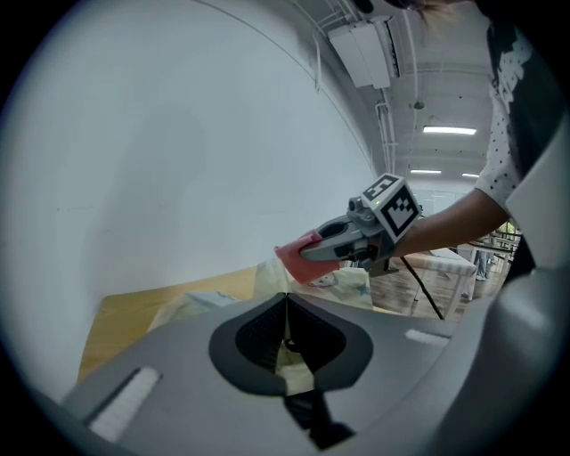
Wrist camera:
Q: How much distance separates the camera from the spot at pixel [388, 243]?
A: Roughly 6.5 inches
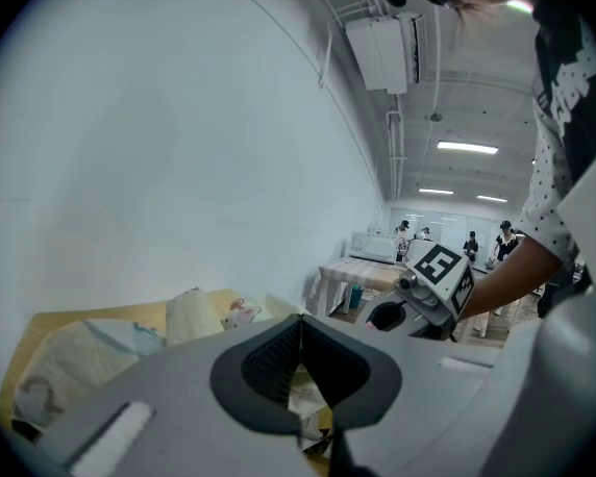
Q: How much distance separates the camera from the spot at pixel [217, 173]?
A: Roughly 17.9 inches
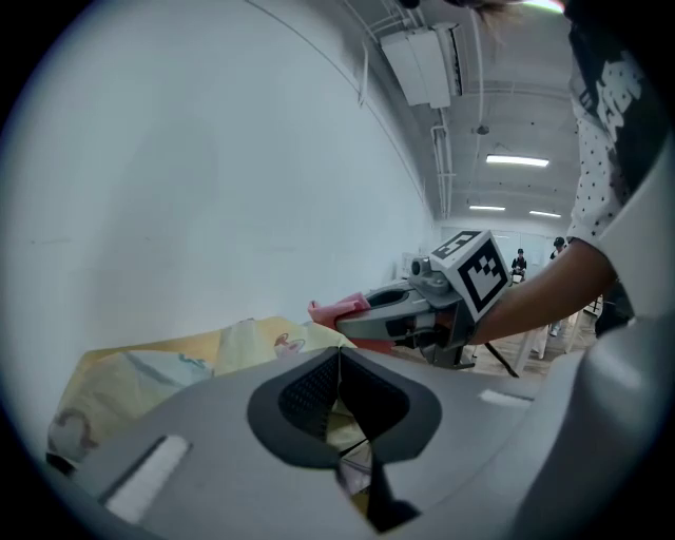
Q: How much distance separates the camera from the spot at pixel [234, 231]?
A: Roughly 15.8 inches
